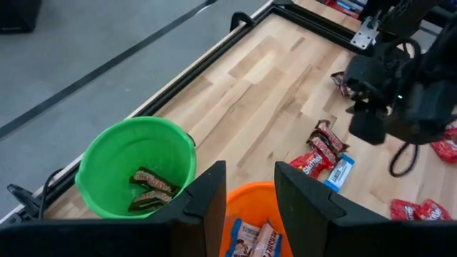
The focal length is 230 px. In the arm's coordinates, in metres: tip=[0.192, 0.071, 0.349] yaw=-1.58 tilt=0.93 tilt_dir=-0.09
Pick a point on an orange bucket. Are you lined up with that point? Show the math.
Orange bucket: pixel (249, 196)
Going straight down, the gripper lands at: (215, 251)
Error right in the picture ≈ 0.043 m
Error up in the picture ≈ 0.062 m
Picture right, in the arm's axes = (cos(yaw), sin(yaw)) = (cos(-1.58), sin(-1.58)) = (-0.009, -1.000)
Picture up, in the arm's axes = (-sin(yaw), cos(yaw)) = (1.000, -0.009)
Move = error right · picture right + error up · picture up = 0.043 · (-0.009, -1.000) + 0.062 · (1.000, -0.009) = (0.062, -0.044) m
Goal = tip + move = (0.192, 0.071) + (0.062, -0.044) = (0.254, 0.027) m
Distance to move = √(0.062² + (-0.044)²) = 0.076 m
Lined up (within 0.02 m)? 0.076 ≥ 0.02, so no
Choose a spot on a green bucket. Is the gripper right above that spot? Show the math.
Green bucket: pixel (107, 157)
Going straight down, the gripper lands at: (215, 251)
Error right in the picture ≈ -0.186 m
Error up in the picture ≈ 0.125 m
Picture right, in the arm's axes = (cos(yaw), sin(yaw)) = (cos(-1.58), sin(-1.58)) = (-0.009, -1.000)
Picture up, in the arm's axes = (-sin(yaw), cos(yaw)) = (1.000, -0.009)
Move = error right · picture right + error up · picture up = -0.186 · (-0.009, -1.000) + 0.125 · (1.000, -0.009) = (0.127, 0.185) m
Goal = tip + move = (0.192, 0.071) + (0.127, 0.185) = (0.319, 0.256) m
Distance to move = √(0.127² + 0.185²) = 0.224 m
Lined up (within 0.02 m)? 0.224 ≥ 0.02, so no
